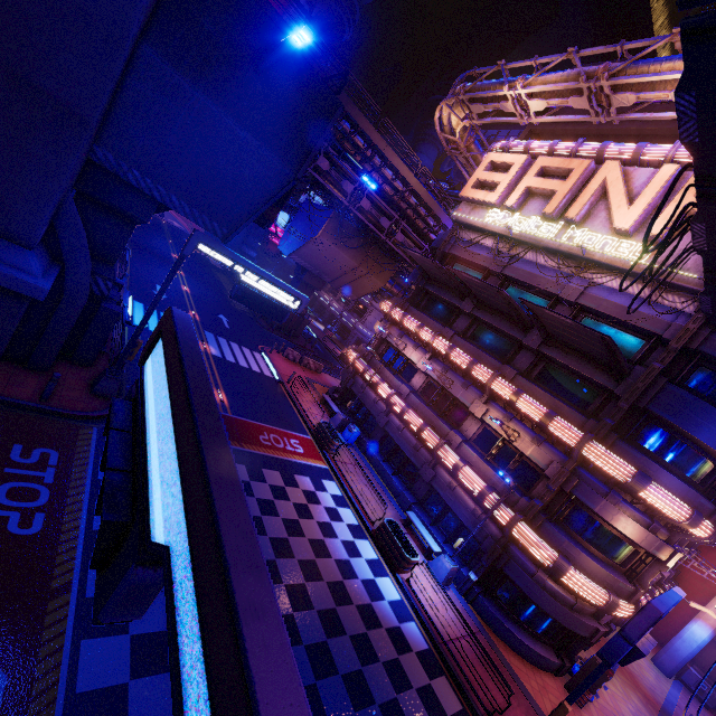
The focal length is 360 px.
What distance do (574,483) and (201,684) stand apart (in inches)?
690

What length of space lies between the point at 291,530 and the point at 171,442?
12405 mm

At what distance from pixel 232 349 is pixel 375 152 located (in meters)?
19.3

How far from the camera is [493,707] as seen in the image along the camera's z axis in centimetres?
1176

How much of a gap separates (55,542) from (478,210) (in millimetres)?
25858

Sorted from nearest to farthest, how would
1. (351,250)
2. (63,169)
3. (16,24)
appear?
(16,24), (63,169), (351,250)

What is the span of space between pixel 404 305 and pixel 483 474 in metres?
13.3

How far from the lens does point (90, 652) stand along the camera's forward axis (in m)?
7.25

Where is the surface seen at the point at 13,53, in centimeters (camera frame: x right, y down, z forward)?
(-775, -687, 806)

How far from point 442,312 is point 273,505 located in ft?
55.3

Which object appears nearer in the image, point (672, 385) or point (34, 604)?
point (34, 604)

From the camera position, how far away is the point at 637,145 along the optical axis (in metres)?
18.2

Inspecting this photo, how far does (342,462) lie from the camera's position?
21.4 meters

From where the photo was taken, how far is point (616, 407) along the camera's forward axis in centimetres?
1545

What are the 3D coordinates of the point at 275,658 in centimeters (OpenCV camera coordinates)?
(-38, 138, 164)

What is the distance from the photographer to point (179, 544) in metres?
2.37

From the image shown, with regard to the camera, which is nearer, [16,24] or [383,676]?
[16,24]

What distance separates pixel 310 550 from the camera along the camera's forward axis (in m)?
13.6

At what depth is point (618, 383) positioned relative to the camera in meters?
15.9

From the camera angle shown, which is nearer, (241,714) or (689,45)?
(241,714)

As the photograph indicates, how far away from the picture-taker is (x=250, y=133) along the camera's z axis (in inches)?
424

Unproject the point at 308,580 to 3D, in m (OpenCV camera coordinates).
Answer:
(-1.71, 7.64, 12.32)

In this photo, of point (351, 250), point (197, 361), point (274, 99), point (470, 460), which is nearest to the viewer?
point (197, 361)
